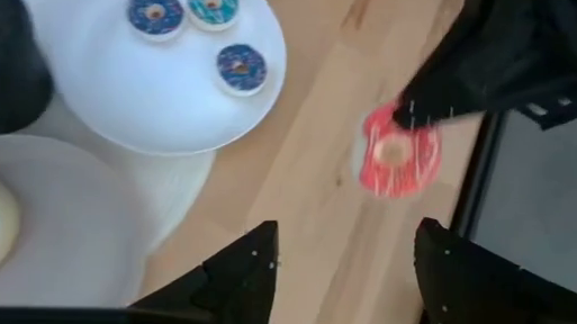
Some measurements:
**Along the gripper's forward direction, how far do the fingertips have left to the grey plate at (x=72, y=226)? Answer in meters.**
Along the tool axis, the grey plate at (x=72, y=226) sits beyond the tool tip by 0.158 m.

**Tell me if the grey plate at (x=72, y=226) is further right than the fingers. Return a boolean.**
False

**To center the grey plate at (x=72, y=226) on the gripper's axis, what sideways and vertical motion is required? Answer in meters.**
Aligning the claw with the grey plate at (x=72, y=226) in the gripper's own frame takes 0.193 m left and 0.082 m down.

